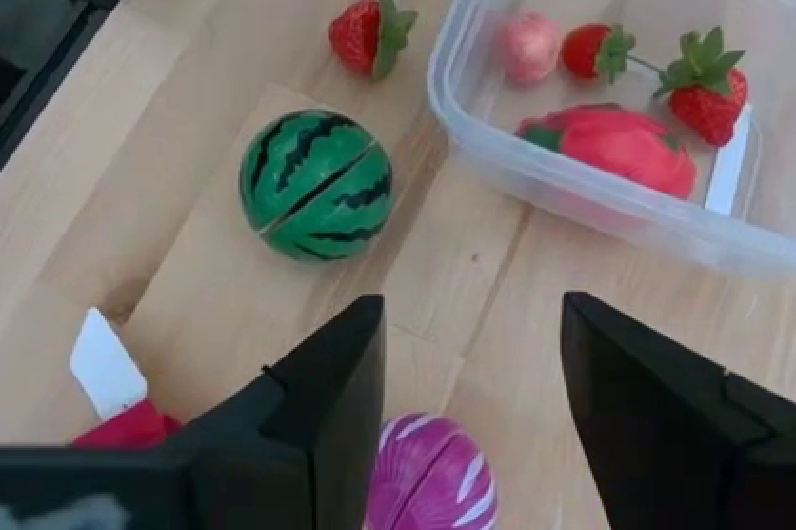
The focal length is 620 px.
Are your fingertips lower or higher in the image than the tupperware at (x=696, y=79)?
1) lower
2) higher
1) lower
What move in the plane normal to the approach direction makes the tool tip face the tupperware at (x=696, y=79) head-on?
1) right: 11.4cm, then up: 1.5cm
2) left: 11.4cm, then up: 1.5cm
1) right: 11.4cm, then up: 1.5cm
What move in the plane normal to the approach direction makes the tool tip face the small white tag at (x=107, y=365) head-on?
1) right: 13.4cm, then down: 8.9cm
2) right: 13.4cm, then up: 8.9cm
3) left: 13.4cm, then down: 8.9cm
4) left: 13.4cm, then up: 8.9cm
3) left: 13.4cm, then down: 8.9cm
